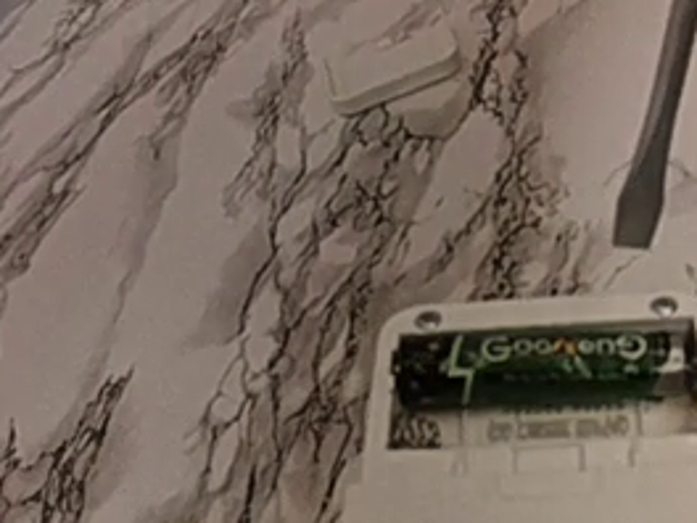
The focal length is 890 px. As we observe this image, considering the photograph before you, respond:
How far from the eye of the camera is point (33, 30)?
21.63 inches

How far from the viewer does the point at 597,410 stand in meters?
0.120

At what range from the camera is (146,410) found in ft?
1.007

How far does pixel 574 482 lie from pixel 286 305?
0.211m

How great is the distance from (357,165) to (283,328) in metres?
0.074

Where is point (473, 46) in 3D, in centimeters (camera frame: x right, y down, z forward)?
(5.0, -9.0, 36.3)

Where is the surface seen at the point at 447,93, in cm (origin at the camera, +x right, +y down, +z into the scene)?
(3.8, -6.6, 34.9)

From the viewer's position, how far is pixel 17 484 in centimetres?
31.2

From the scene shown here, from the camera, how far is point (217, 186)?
367mm

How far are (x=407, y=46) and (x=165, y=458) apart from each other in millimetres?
194

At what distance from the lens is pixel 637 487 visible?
103mm

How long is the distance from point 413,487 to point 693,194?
19.8cm

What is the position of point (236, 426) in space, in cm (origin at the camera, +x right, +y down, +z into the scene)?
(-3.7, 5.2, 28.7)

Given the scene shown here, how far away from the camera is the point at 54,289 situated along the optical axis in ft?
1.215

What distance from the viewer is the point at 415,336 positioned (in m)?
0.134

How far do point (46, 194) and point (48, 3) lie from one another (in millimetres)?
208

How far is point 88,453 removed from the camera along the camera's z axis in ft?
1.007

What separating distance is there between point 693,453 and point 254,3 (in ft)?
1.286
